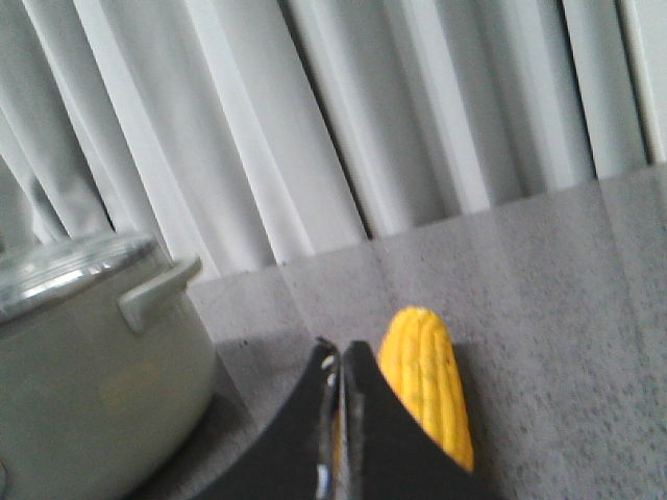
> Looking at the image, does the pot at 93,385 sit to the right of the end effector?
no
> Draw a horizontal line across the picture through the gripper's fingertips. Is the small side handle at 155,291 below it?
no
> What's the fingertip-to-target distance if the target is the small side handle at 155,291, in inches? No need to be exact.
10 in
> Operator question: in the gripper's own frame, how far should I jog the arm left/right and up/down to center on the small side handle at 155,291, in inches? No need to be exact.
left 5 in and down 3 in
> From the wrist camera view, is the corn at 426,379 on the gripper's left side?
no
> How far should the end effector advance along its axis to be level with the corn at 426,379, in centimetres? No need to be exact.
12 cm
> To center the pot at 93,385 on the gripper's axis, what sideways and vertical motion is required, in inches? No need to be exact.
left 6 in and down 5 in
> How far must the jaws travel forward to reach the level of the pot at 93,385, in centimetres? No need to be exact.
16 cm
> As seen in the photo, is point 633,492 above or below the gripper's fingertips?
below
